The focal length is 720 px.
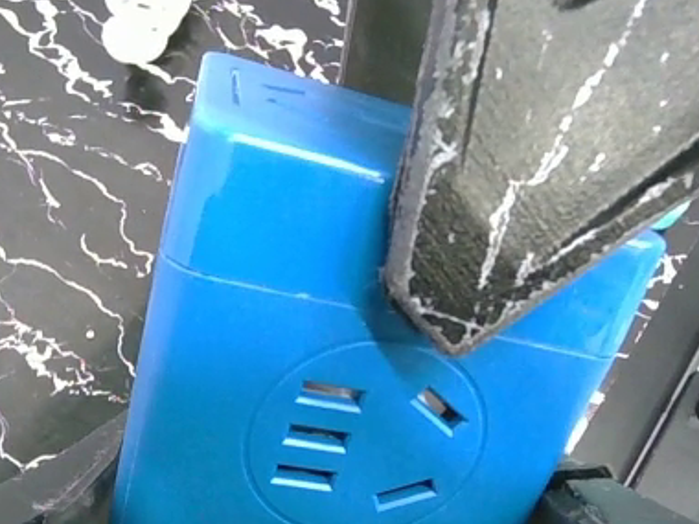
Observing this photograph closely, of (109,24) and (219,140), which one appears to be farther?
(109,24)

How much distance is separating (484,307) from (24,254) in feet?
1.522

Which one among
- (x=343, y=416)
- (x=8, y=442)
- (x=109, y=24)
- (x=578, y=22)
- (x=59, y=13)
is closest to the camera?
(x=578, y=22)

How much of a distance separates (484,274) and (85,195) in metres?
0.475

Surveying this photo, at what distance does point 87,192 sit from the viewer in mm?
506

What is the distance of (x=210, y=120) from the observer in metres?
0.077

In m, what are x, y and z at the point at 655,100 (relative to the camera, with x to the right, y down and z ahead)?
(0.030, -0.016, 0.072)

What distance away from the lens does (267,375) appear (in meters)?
0.087

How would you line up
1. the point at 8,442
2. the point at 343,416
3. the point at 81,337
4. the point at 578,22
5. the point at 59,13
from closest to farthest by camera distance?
1. the point at 578,22
2. the point at 343,416
3. the point at 8,442
4. the point at 81,337
5. the point at 59,13

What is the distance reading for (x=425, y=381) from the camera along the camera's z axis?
0.090 metres

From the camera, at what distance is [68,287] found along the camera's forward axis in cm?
46.9

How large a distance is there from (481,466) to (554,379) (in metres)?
0.016

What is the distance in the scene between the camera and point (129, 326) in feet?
1.503

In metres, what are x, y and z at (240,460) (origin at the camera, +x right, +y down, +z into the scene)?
(-0.014, 0.026, 0.092)

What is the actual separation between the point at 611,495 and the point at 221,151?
69 millimetres

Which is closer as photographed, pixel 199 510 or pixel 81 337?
pixel 199 510

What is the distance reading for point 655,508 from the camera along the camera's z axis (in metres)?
0.092

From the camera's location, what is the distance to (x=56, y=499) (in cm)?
9.0

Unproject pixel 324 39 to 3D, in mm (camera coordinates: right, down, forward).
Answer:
(-20, -177, 595)

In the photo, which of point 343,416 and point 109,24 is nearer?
point 343,416

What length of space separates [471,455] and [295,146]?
1.91 inches

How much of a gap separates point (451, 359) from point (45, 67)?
21.81 inches

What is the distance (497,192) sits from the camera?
73 mm
